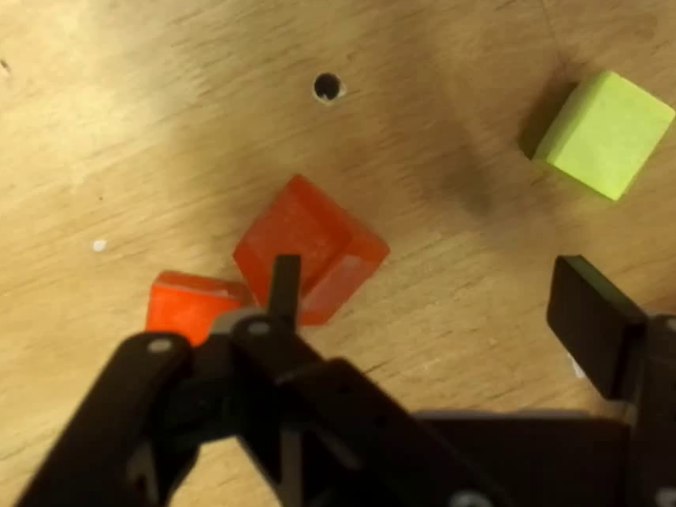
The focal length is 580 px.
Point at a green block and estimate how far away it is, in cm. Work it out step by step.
Pixel: (614, 120)
Edges: (576, 179), (635, 85)
Apparent span = √((635 - 576)² + (179 - 85)²) = 111 px
Actual span ≈ 3.4 cm
Depth = focal length × actual span / apparent span = 580 × 3.4 / 111 = 17.8 cm
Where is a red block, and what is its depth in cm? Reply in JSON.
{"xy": [306, 227], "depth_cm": 18.7}
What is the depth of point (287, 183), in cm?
20.7
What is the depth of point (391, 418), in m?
0.087
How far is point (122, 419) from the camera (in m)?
0.091
